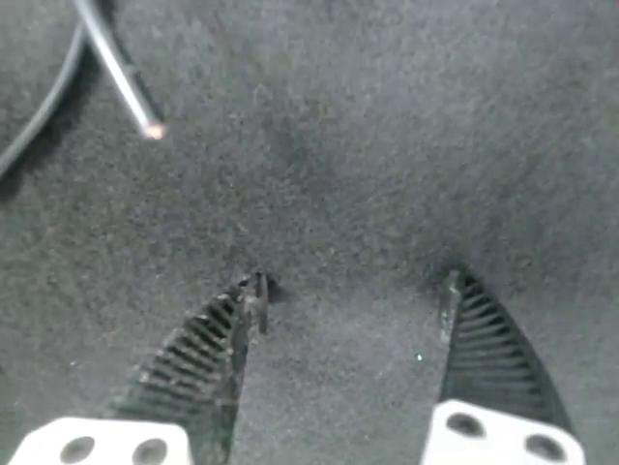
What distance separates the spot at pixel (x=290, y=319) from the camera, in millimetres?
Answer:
approx. 120 mm
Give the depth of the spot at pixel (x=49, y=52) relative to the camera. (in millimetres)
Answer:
approx. 92 mm
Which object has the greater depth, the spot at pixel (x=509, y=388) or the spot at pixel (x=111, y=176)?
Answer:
the spot at pixel (x=111, y=176)
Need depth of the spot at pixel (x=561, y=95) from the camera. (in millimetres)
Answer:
approx. 94 mm
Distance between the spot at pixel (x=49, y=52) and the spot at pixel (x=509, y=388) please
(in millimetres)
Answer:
approx. 112 mm
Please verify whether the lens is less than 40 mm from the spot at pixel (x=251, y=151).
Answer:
no
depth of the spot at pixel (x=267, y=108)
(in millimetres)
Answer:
approx. 97 mm
